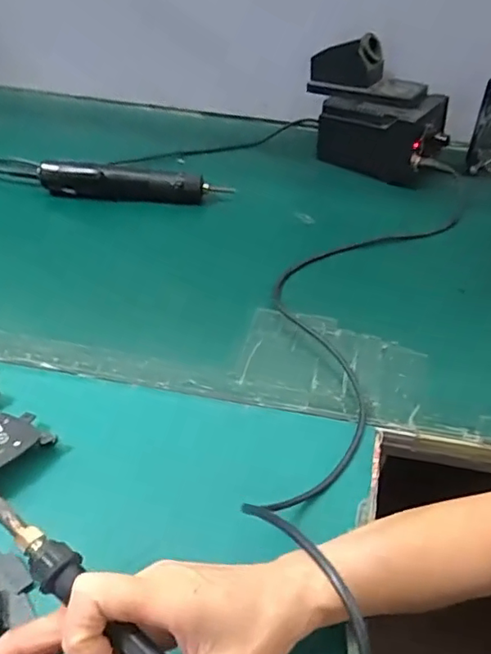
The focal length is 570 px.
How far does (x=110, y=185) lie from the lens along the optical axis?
2.375 feet

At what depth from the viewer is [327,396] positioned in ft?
1.604

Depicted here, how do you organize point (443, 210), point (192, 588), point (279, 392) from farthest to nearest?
point (443, 210)
point (279, 392)
point (192, 588)

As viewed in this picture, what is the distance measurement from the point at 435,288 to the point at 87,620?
517 millimetres

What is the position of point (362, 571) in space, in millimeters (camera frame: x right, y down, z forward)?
(66, 138, 312)

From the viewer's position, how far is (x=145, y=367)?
1.667ft

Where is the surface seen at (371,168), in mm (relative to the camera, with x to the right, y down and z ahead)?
(177, -219, 802)

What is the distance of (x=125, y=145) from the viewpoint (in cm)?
81.8

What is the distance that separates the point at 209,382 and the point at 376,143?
44.4 centimetres

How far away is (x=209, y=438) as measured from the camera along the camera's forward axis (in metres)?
0.454

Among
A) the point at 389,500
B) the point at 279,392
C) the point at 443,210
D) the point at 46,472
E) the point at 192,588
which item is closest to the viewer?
the point at 192,588

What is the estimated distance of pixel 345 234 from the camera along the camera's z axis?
83.2 cm

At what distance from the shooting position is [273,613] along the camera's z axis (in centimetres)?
26.8

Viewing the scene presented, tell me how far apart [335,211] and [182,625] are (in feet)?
2.137

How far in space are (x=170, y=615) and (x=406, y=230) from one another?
65.8cm

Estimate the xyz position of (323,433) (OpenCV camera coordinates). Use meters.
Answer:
(0.064, 0.088, 0.461)

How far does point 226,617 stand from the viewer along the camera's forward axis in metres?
0.256

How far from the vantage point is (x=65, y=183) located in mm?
727

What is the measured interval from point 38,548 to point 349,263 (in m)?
0.477

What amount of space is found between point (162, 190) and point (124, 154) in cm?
14.2

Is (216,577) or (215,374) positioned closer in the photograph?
(216,577)

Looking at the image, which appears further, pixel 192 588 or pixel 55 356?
pixel 55 356

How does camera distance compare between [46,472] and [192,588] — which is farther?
[46,472]
